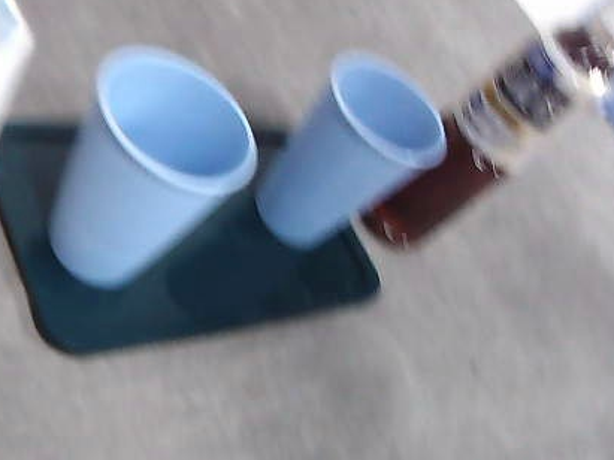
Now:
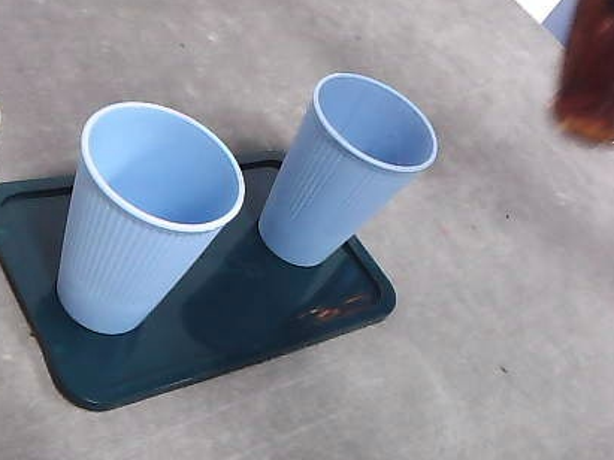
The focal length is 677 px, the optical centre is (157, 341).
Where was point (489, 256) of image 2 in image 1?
[472, 258]
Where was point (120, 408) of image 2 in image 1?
[97, 356]
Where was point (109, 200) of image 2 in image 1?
[119, 145]
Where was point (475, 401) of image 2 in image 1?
[441, 395]
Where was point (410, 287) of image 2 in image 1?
[393, 278]
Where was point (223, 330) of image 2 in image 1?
[208, 295]
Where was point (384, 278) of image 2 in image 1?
[370, 265]
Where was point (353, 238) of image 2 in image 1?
[347, 222]
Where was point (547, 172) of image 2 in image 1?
[538, 184]
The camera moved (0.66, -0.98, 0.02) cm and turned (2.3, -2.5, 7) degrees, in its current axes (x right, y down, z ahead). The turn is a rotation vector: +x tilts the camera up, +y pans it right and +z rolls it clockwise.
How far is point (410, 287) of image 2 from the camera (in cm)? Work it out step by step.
Same point in image 1: (393, 278)
Lens distortion: small
Corrected for the turn = (393, 278) rotated by (-2.3, 2.5, -7) degrees = (418, 274)
Parallax in y = 274 - 287 = -13 px
Pixels from centre = 274 - 341 = -67 px
Depth = (focal length · move down - pixels from centre · move ahead) / parallax = (677 · (-0.98) - (-67) · 0.02) / (-13) = (-663.46 - (-1.34)) / (-13) = -662.12 / (-13) = 50.9 cm
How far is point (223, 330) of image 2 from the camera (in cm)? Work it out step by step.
Same point in image 1: (208, 295)
Lens distortion: small
Corrected for the turn = (208, 295) rotated by (-2.3, 2.5, -7) degrees = (233, 314)
Parallax in y = 314 - 330 = -16 px
Pixels from centre = 314 - 341 = -27 px
Depth = (focal length · move down - pixels from centre · move ahead) / parallax = (677 · (-0.98) - (-27) · 0.02) / (-16) = (-663.46 - (-0.54)) / (-16) = -662.92 / (-16) = 41.4 cm
